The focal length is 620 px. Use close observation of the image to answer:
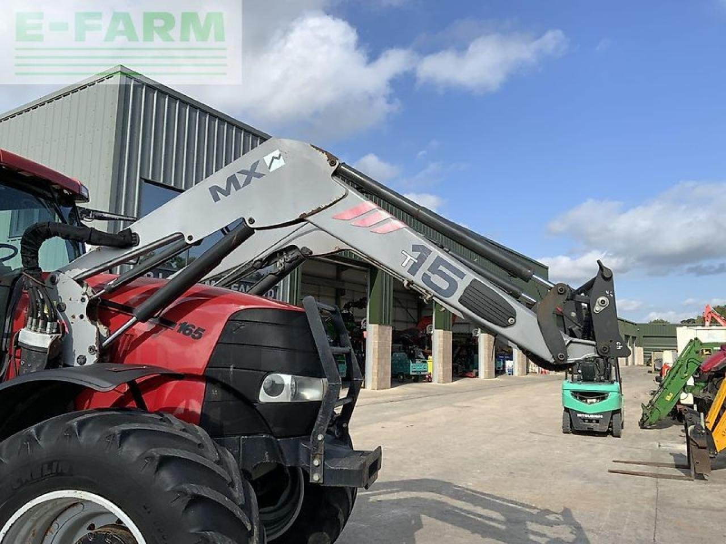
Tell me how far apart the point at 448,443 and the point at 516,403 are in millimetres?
7780

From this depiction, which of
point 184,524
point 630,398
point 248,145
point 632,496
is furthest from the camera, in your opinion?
point 630,398

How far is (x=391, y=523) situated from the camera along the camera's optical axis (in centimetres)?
555

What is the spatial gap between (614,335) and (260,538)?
2.18 m

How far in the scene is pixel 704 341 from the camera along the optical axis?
52.3ft

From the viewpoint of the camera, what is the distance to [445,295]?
361 centimetres

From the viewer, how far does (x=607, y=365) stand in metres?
3.70

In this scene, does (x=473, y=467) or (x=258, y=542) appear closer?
(x=258, y=542)

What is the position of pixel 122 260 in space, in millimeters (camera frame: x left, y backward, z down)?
(1383, -3549, -64)

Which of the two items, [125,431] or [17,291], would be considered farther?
[17,291]

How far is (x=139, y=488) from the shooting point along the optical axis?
2547mm

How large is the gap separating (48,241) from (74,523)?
1994 mm

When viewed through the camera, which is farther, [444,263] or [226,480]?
[444,263]

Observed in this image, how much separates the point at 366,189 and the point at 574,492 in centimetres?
503

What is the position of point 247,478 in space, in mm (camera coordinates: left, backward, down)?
(620, -3318, 1110)

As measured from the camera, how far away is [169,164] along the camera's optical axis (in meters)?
12.4

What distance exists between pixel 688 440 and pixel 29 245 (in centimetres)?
802

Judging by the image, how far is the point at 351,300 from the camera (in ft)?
101

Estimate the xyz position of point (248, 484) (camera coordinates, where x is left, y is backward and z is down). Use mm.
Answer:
(529, -2861, 986)

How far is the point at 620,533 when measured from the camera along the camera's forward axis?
18.4 ft

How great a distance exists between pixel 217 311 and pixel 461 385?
2257 cm

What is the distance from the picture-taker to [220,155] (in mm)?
13531

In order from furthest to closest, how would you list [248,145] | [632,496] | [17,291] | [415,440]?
[248,145]
[415,440]
[632,496]
[17,291]
